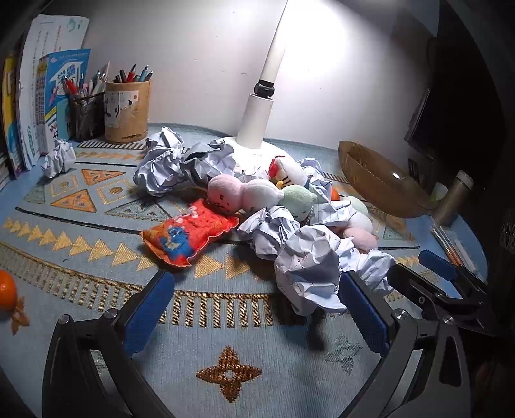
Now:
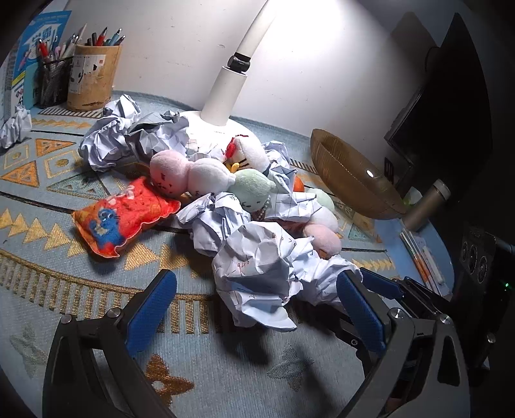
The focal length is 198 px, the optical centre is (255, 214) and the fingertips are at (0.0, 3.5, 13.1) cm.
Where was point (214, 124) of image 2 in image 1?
[251, 148]
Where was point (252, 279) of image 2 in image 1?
[311, 270]
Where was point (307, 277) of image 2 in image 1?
[352, 269]
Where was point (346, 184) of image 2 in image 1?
[375, 189]
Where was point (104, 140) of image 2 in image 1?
[159, 169]
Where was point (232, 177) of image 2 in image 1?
[281, 193]
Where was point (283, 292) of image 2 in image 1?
[334, 281]
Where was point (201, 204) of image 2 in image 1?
[260, 217]
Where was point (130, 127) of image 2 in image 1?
[183, 156]
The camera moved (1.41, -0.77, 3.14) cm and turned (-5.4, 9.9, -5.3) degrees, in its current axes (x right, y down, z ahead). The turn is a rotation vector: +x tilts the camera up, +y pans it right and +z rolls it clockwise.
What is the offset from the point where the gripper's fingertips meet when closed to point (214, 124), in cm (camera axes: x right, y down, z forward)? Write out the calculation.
In image 1: (251, 148)
Lens distortion: small
With the camera's turn undone = (251, 148) rotated by (5.4, -9.9, 5.3) degrees = (223, 124)
Disparity in x = 223 - 214 = 9 px, too small to triangulate
Depth by eye ≈ 31.0 cm
Right of the camera ≈ -6.9 cm
Down from the camera ≈ -15.4 cm
From the fingertips = (right, down, depth) - fingertips = (-6.9, -15.4, 31.0) - (0.0, 3.5, 13.1) = (-6.9, -18.9, 17.9) cm
Between the fingers? no
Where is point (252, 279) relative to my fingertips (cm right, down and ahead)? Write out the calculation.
In image 1: (311, 270)
Lens distortion: small
With the camera's turn undone = (311, 270) rotated by (5.4, -9.9, 5.3) degrees = (270, 252)
Disparity in y = 252 - 279 = -27 px
Pixels from centre = 252 - 214 = 38 px
Depth = (focal length * move down - pixels from centre * move ahead) / disparity = (198 * (-0.77) - 38 * 3.14) / (-27) = (-152.46 - 119.32) / (-27) = -271.78 / (-27) = 10.1 cm
Right of the camera = (x - centre x) * depth / focal length = (252 - 255) * 10.1 / 198 = -0.2 cm
Down from the camera = (y - centre y) * depth / focal length = (279 - 214) * 10.1 / 198 = 3.3 cm
From the fingertips = (right, down, depth) - fingertips = (-0.2, 3.3, 10.1) - (0.0, 3.5, 13.1) = (-0.2, -0.2, -3.0) cm
Between the fingers? maybe
